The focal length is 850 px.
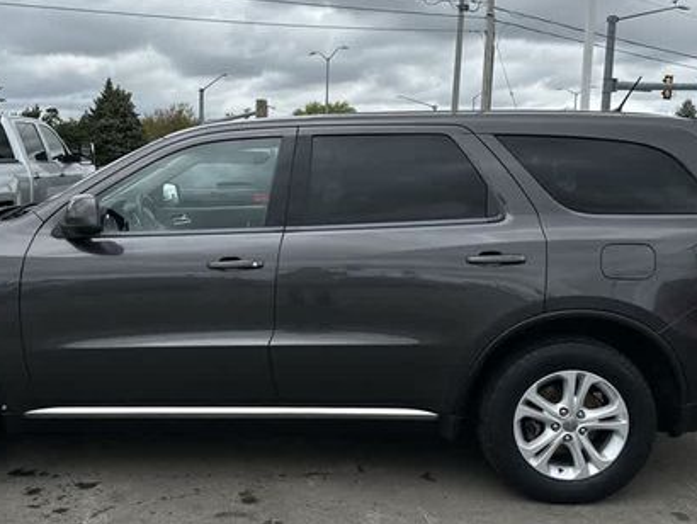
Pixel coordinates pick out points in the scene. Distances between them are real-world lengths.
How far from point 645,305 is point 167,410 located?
2153 mm

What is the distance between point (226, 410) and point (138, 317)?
0.58m

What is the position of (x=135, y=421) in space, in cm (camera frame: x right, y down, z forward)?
(-97, 72, 380)

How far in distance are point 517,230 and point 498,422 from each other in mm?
859

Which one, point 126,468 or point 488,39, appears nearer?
point 126,468

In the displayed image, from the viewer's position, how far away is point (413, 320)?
3770 millimetres

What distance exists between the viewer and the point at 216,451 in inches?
174

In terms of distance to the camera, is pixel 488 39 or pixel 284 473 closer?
pixel 284 473

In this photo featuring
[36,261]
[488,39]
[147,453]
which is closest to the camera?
[36,261]

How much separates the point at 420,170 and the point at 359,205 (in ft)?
1.08

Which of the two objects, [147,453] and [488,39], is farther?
[488,39]

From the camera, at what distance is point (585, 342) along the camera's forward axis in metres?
3.88

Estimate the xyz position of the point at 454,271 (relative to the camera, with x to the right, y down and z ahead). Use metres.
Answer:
(0.46, 0.04, 3.76)

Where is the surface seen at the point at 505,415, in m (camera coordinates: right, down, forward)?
(0.70, 0.68, 3.85)

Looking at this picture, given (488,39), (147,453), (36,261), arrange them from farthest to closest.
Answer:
(488,39), (147,453), (36,261)

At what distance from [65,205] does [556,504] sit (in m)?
2.62

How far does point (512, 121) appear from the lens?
401 centimetres

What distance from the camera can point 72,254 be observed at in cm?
371

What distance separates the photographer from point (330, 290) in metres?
3.74

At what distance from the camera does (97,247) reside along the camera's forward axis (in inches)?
147

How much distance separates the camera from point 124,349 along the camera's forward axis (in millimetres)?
3708

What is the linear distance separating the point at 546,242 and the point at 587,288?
0.86 ft

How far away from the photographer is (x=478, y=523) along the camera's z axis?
373cm
